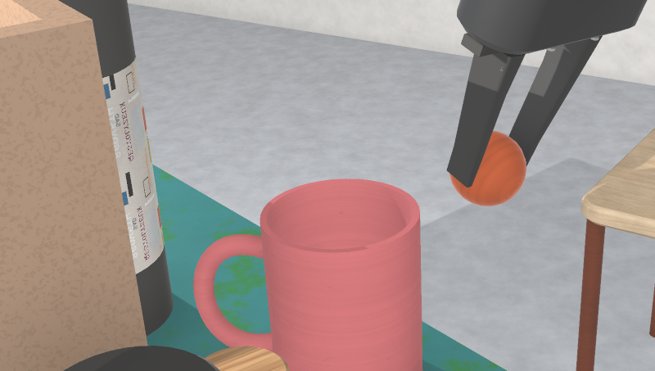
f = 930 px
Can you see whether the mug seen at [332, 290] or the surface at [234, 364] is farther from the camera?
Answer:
The mug seen at [332, 290]
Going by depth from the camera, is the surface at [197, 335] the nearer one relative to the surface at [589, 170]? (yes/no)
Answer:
Yes
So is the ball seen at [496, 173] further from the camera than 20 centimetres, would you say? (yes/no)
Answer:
Yes
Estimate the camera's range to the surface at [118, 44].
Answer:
Approx. 45.5 centimetres
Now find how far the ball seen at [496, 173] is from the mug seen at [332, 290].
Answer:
Approx. 12.3 centimetres
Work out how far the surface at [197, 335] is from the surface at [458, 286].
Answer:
Approx. 159.7 centimetres
